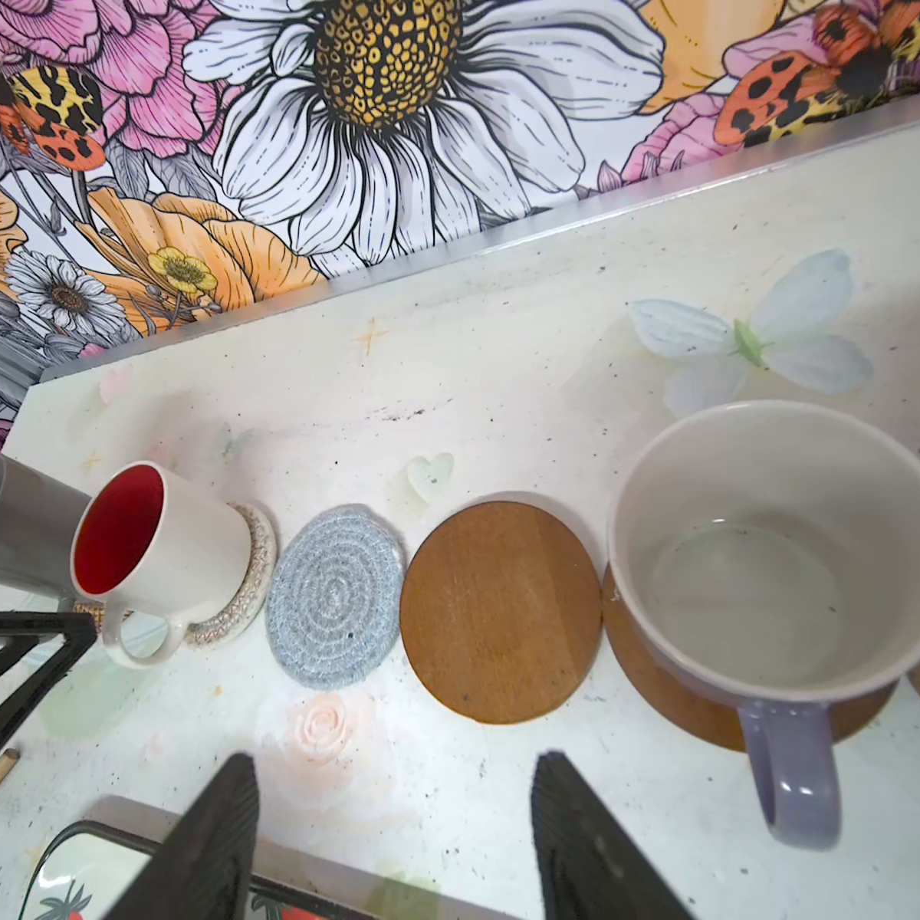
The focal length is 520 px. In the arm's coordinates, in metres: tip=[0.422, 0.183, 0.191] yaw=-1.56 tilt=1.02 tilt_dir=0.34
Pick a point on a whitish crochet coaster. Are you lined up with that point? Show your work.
Whitish crochet coaster: pixel (256, 575)
Going straight down, the gripper lands at: (569, 774)
Error right in the picture ≈ -0.195 m
Error up in the picture ≈ 0.116 m
Picture right, in the arm's axes = (cos(yaw), sin(yaw)) = (cos(-1.56), sin(-1.56)) = (0.011, -1.000)
Picture up, in the arm's axes = (-sin(yaw), cos(yaw)) = (1.000, 0.011)
Move = error right × picture right + error up × picture up = -0.195 × (0.011, -1.000) + 0.116 × (1.000, 0.011) = (0.114, 0.196) m
Goal = tip + move = (0.422, 0.183) + (0.114, 0.196) = (0.536, 0.379) m
Length of the move = √(0.114² + 0.196²) = 0.227 m
Lined up (within 0.02 m)? 0.227 ≥ 0.02, so no
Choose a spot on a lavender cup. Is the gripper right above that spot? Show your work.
Lavender cup: pixel (788, 549)
Going straight down, the gripper lands at: (569, 774)
Error right in the picture ≈ 0.106 m
Error up in the picture ≈ 0.080 m
Picture right, in the arm's axes = (cos(yaw), sin(yaw)) = (cos(-1.56), sin(-1.56)) = (0.011, -1.000)
Picture up, in the arm's axes = (-sin(yaw), cos(yaw)) = (1.000, 0.011)
Move = error right × picture right + error up × picture up = 0.106 × (0.011, -1.000) + 0.080 × (1.000, 0.011) = (0.081, -0.105) m
Goal = tip + move = (0.422, 0.183) + (0.081, -0.105) = (0.503, 0.078) m
Length of the move = √(0.081² + (-0.105)²) = 0.133 m
Lined up (within 0.02 m)? 0.133 ≥ 0.02, so no
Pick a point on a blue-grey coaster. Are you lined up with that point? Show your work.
Blue-grey coaster: pixel (333, 593)
Going straight down, the gripper lands at: (569, 774)
Error right in the picture ≈ -0.129 m
Error up in the picture ≈ 0.096 m
Picture right, in the arm's axes = (cos(yaw), sin(yaw)) = (cos(-1.56), sin(-1.56)) = (0.011, -1.000)
Picture up, in the arm's axes = (-sin(yaw), cos(yaw)) = (1.000, 0.011)
Move = error right × picture right + error up × picture up = -0.129 × (0.011, -1.000) + 0.096 × (1.000, 0.011) = (0.095, 0.130) m
Goal = tip + move = (0.422, 0.183) + (0.095, 0.130) = (0.517, 0.313) m
Length of the move = √(0.095² + 0.130²) = 0.161 m
Lined up (within 0.02 m)? 0.161 ≥ 0.02, so no
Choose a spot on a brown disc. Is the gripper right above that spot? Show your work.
Brown disc: pixel (501, 610)
Going straight down, the gripper lands at: (569, 774)
Error right in the picture ≈ -0.021 m
Error up in the picture ≈ 0.071 m
Picture right, in the arm's axes = (cos(yaw), sin(yaw)) = (cos(-1.56), sin(-1.56)) = (0.011, -1.000)
Picture up, in the arm's axes = (-sin(yaw), cos(yaw)) = (1.000, 0.011)
Move = error right × picture right + error up × picture up = -0.021 × (0.011, -1.000) + 0.071 × (1.000, 0.011) = (0.071, 0.022) m
Goal = tip + move = (0.422, 0.183) + (0.071, 0.022) = (0.493, 0.205) m
Length of the move = √(0.071² + 0.022²) = 0.074 m
Lined up (within 0.02 m)? 0.074 ≥ 0.02, so no
